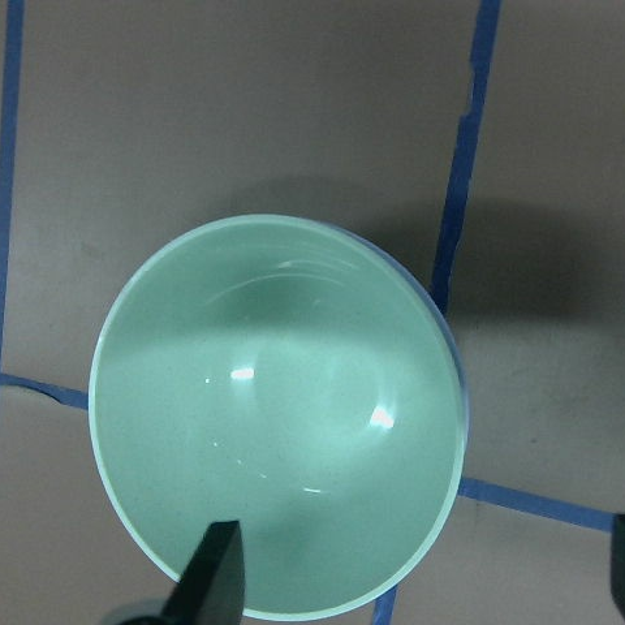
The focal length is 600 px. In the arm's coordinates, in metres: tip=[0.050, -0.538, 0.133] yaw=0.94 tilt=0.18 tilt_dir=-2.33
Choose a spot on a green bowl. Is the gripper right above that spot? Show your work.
Green bowl: at (275, 417)
Going straight down, the gripper lands at: (451, 409)
Error right in the image ≈ -0.083 m
Error up in the image ≈ -0.001 m
Image right, in the arm's axes = (cos(yaw), sin(yaw)) = (cos(0.94), sin(0.94)) = (0.590, 0.808)
Image up, in the arm's axes = (-sin(yaw), cos(yaw)) = (-0.808, 0.590)
Move = error right * image right + error up * image up = -0.083 * (0.590, 0.808) + (-0.001) * (-0.808, 0.590) = (-0.048, -0.068) m
New position = tip + move = (0.050, -0.538) + (-0.048, -0.068) = (0.002, -0.606) m
Length of the move = sqrt((-0.048)^2 + (-0.068)^2) = 0.083 m
Lined up (within 0.02 m)? 0.083 >= 0.02, so no
